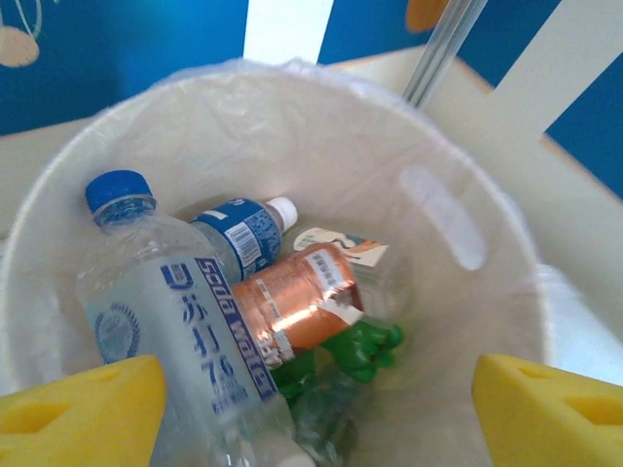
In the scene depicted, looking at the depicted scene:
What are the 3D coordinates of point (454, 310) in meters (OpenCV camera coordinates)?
(0.100, 0.055, 0.270)

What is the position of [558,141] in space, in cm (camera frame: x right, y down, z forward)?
(39.1, -14.5, 60.2)

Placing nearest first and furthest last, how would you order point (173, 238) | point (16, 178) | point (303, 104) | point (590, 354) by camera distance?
1. point (173, 238)
2. point (303, 104)
3. point (16, 178)
4. point (590, 354)

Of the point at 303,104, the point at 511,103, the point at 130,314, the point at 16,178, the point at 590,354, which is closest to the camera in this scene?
the point at 130,314

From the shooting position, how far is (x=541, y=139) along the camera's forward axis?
24.45 inches

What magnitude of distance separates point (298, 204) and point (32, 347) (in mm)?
242

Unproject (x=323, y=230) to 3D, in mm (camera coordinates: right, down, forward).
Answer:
(10, -2, 330)

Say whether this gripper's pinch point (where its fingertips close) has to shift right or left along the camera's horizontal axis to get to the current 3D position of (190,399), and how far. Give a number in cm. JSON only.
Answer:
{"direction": "left", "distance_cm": 5.2}

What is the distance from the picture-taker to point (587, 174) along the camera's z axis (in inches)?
23.12

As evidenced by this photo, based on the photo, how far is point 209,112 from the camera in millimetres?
253

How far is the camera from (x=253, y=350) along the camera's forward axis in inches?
7.32

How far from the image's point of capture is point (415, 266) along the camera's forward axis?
1.005 feet

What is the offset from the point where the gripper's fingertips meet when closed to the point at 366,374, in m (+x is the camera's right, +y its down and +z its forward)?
(0.044, 0.083, 0.225)

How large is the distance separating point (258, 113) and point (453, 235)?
163mm

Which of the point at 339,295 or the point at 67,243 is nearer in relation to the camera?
the point at 67,243

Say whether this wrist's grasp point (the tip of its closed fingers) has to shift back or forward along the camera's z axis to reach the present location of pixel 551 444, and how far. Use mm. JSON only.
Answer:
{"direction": "back", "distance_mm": 29}

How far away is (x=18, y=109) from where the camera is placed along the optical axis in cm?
36.2

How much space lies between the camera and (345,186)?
0.323m

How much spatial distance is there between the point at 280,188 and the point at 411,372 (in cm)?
18.8

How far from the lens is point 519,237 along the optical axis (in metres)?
0.225

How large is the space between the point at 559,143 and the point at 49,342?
698 mm

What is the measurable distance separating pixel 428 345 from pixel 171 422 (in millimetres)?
201

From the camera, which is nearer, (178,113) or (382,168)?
(178,113)

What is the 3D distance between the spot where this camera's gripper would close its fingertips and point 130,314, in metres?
0.111

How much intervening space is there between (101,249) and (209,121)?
0.380 feet

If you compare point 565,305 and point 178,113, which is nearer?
point 178,113

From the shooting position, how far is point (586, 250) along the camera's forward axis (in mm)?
628
